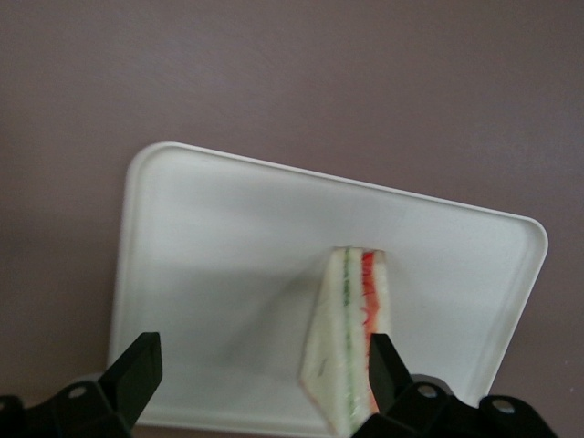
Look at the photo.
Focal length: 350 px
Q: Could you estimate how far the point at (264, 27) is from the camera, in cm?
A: 26.6 cm
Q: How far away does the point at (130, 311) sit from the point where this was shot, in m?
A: 0.311 m
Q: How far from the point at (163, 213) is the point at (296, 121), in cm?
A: 13.2 cm
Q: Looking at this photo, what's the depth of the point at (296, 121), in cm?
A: 28.7 cm
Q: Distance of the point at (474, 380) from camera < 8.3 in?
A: no
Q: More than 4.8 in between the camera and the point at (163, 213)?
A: yes
